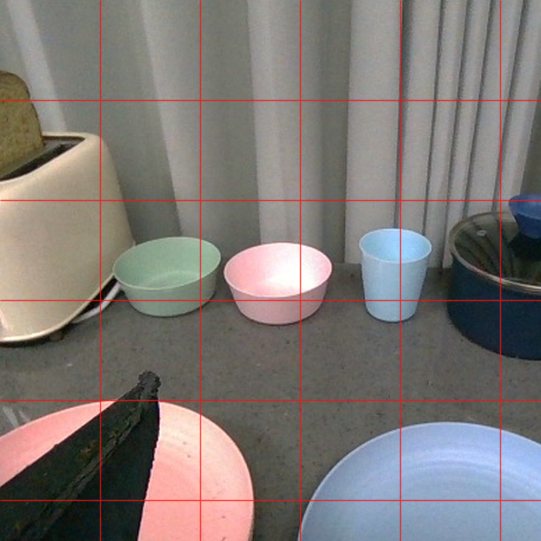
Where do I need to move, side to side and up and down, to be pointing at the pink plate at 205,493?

Left by 0.101 m / down by 0.257 m.

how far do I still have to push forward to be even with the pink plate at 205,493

0.183 m.

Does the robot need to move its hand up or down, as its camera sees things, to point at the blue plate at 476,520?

Down.

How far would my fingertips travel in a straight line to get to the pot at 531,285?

0.440 m.

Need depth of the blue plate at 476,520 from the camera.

0.383 m.

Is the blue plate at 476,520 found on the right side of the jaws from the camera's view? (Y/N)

Y.

